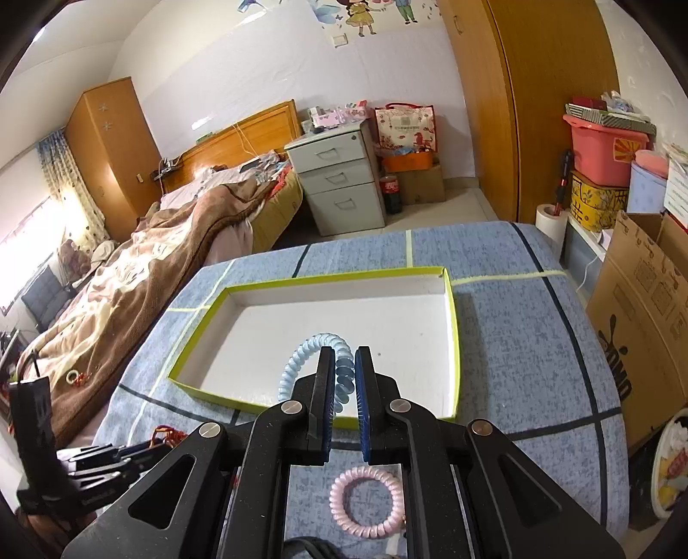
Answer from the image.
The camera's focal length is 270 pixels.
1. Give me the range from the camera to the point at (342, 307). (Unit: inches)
Close to 11.1 in.
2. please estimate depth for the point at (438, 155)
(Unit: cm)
Close to 137.8 cm.
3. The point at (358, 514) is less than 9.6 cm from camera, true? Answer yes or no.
No.
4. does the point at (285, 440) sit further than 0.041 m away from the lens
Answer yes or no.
Yes.
